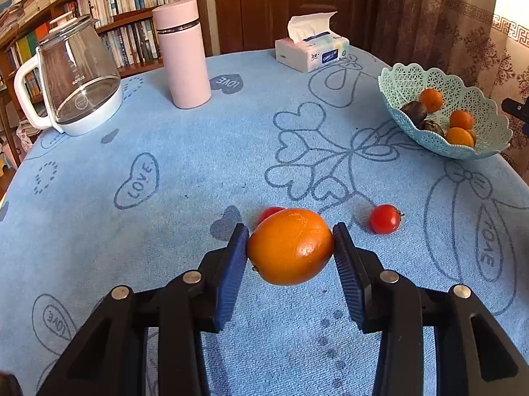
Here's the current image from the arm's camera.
Would the orange seen at column 289, row 248 need a longer hook than the tissue pack to pull it in to the camera? Format: JSON
Answer:
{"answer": "no"}
With pixel x growing to the right, is the x of the dark fruit seen at column 415, row 110 minus the x of the orange seen at column 289, row 248 negative or positive? Format: JSON
Answer:
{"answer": "positive"}
Should the camera swing left or right to carry the dark fruit seen at column 415, row 110 away from the centre of the view? Format: JSON
Answer:
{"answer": "left"}
Would the dark fruit seen at column 415, row 110 need a longer hook than the tissue pack to pull it in to the camera? Format: JSON
Answer:
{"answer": "no"}
Which half of a non-mirrored copy of this photo contains the part of the blue cloth seen at column 129, row 202, left or right? Format: JSON
Answer:
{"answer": "left"}
